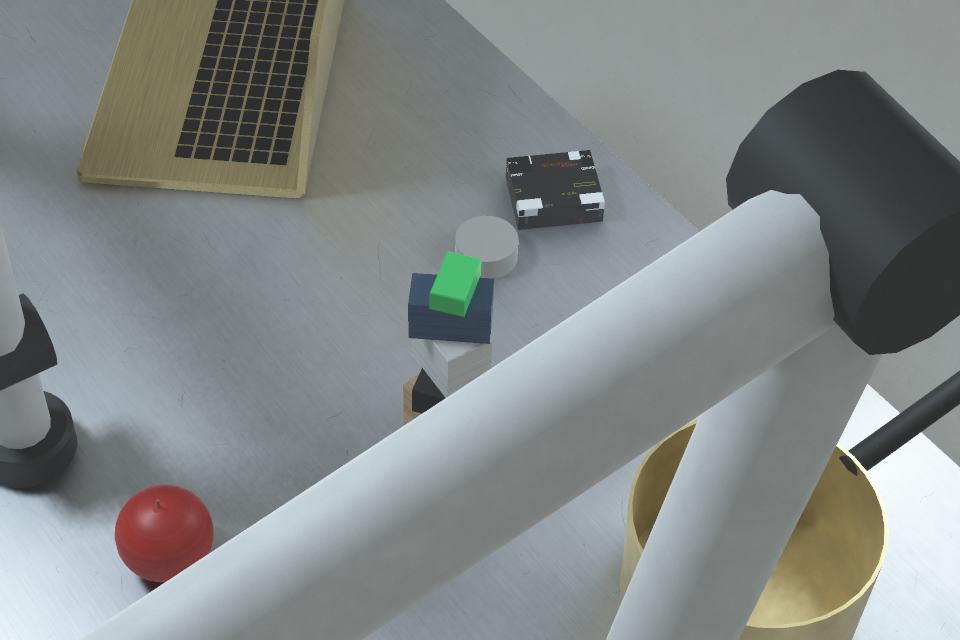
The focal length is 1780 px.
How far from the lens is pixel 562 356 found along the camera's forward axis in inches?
31.88

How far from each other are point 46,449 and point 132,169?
1.177ft

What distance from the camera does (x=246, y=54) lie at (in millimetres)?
1861

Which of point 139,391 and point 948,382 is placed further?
point 139,391

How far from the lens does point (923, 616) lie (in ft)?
4.766

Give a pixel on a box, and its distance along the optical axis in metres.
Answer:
(554,189), 1.720 metres

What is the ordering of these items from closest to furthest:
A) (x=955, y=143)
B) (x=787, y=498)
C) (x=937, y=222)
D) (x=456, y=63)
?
(x=937, y=222)
(x=787, y=498)
(x=456, y=63)
(x=955, y=143)

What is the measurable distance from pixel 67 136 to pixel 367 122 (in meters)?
0.301

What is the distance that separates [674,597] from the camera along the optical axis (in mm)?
1008

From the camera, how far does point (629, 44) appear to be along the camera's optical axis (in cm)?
312.8

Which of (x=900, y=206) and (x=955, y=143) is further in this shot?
(x=955, y=143)

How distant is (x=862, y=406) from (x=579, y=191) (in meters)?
0.342

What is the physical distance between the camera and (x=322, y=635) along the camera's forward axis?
796 mm

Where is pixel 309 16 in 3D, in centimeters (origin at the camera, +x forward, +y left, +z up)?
(190.2, 18.2, 32.4)

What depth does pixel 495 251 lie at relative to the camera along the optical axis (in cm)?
167.1

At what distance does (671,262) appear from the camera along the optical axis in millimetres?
826

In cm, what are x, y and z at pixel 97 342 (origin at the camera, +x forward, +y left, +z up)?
(162.0, 34.7, -2.0)

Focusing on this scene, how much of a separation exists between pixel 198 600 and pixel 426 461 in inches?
4.66
